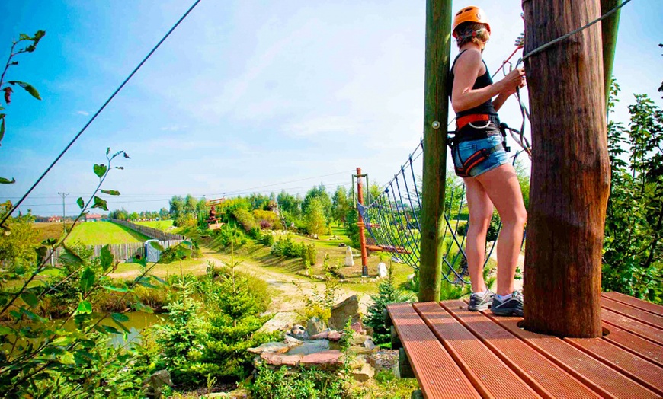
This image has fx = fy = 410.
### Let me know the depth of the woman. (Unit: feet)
8.2

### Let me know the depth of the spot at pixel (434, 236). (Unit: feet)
9.2

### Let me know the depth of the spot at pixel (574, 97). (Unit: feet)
7.3

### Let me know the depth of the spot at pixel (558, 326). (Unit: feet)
7.3

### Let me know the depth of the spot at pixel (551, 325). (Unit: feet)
7.4

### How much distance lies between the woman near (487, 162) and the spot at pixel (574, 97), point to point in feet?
1.9

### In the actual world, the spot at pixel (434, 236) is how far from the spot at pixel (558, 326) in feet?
3.0

